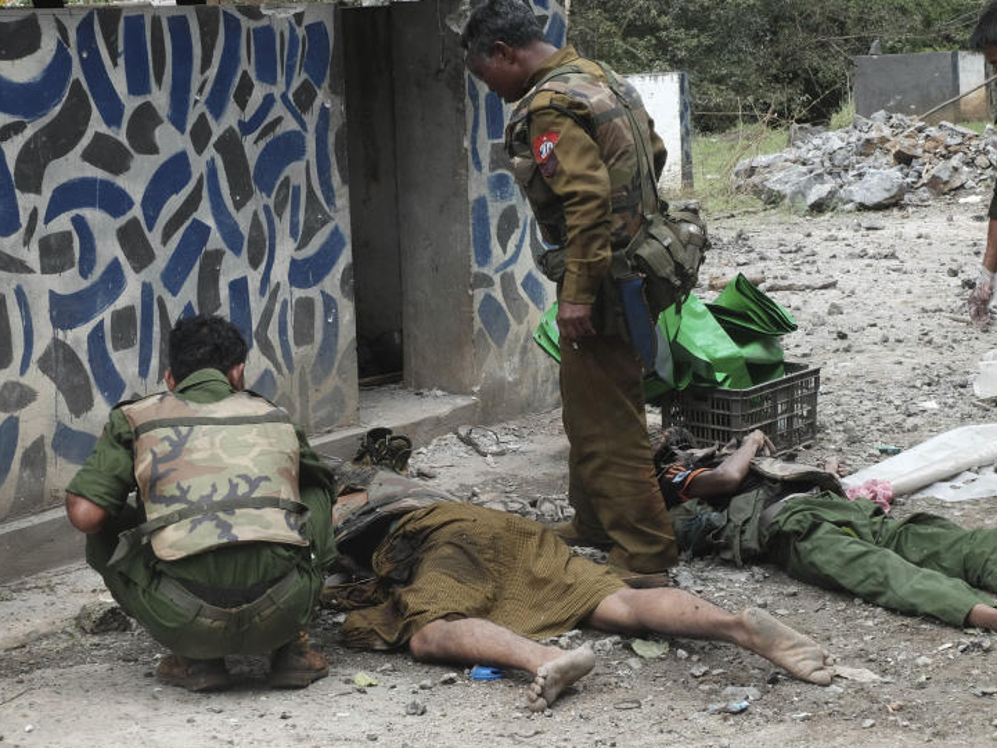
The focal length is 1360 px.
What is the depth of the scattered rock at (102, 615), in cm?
446.9
